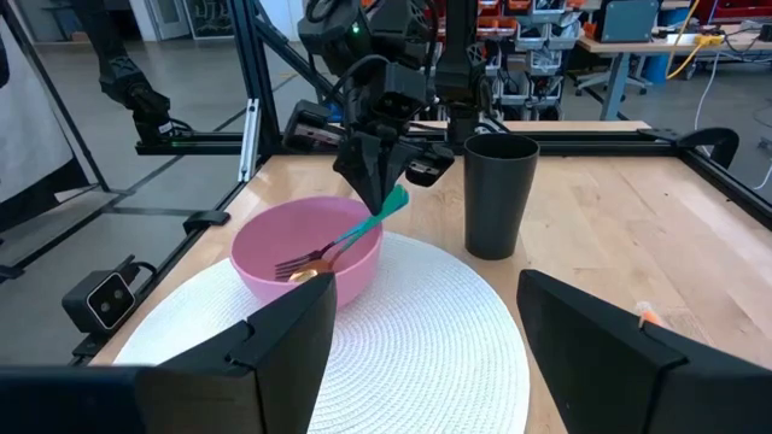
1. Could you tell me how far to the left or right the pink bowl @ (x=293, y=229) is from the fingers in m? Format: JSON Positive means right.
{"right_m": -0.114}
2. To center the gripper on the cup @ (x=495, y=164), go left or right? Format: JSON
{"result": "right"}
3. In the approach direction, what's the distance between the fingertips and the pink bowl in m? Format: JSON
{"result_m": 0.304}
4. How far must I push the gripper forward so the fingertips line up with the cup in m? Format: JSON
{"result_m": 0.284}
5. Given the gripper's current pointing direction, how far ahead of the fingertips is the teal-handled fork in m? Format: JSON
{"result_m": 0.273}
